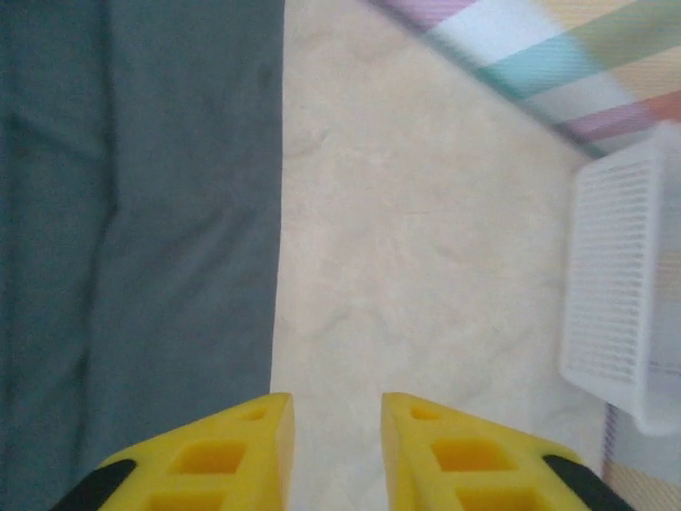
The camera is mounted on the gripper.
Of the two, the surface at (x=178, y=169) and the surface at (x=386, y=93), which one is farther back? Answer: Between the surface at (x=178, y=169) and the surface at (x=386, y=93), the one lying at greater depth is the surface at (x=386, y=93).
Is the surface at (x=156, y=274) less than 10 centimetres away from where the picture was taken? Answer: no
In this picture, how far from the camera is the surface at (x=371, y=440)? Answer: The surface at (x=371, y=440) lies at roughly 35.1 centimetres from the camera.
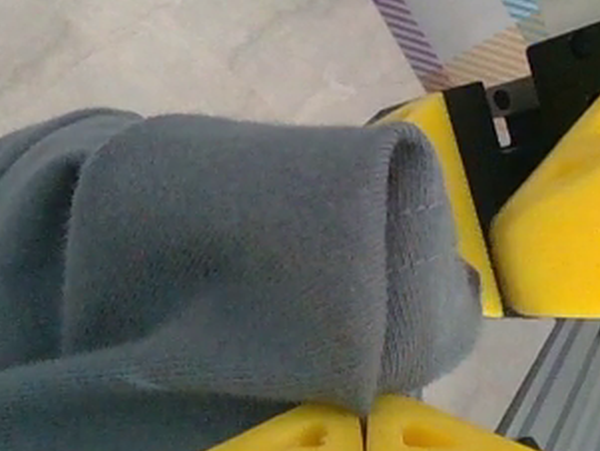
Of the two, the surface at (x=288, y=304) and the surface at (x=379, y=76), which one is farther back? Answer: Between the surface at (x=288, y=304) and the surface at (x=379, y=76), the one lying at greater depth is the surface at (x=379, y=76).
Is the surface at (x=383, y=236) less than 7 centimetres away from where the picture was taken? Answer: no
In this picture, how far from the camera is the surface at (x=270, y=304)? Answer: The surface at (x=270, y=304) lies at roughly 9.9 centimetres from the camera.
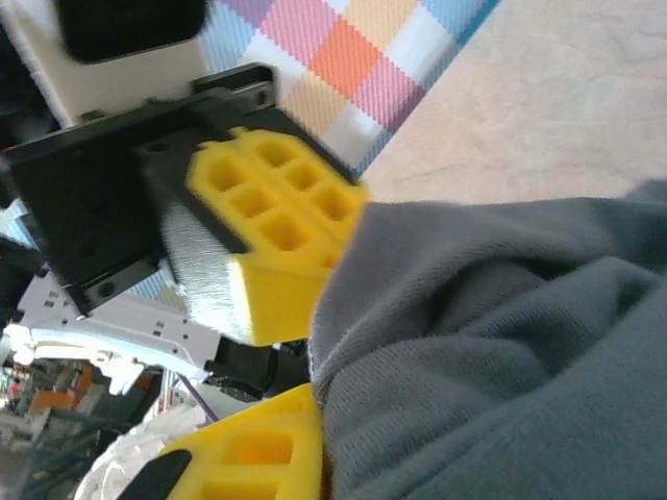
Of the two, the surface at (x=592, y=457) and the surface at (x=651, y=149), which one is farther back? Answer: Between the surface at (x=592, y=457) and the surface at (x=651, y=149), the one lying at greater depth is the surface at (x=651, y=149).
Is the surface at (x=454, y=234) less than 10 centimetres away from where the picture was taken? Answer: yes
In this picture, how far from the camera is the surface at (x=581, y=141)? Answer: The surface at (x=581, y=141) lies at roughly 37.1 centimetres from the camera.
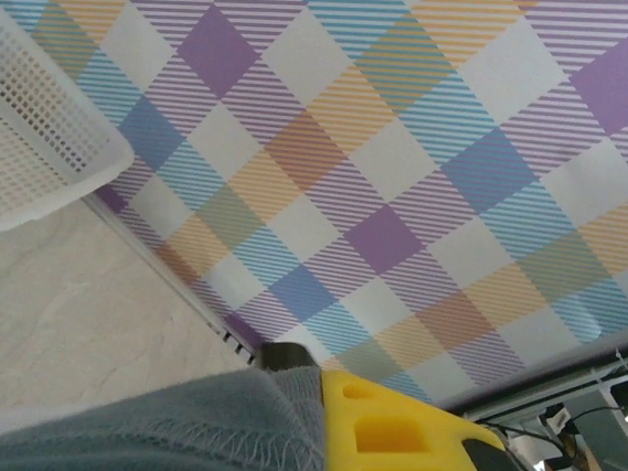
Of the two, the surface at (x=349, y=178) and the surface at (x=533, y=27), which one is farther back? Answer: Between the surface at (x=349, y=178) and the surface at (x=533, y=27), the one lying at greater depth is the surface at (x=349, y=178).
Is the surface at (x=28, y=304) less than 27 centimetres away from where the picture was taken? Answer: no
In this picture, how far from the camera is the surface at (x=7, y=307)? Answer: The surface at (x=7, y=307) lies at roughly 50.6 centimetres from the camera.
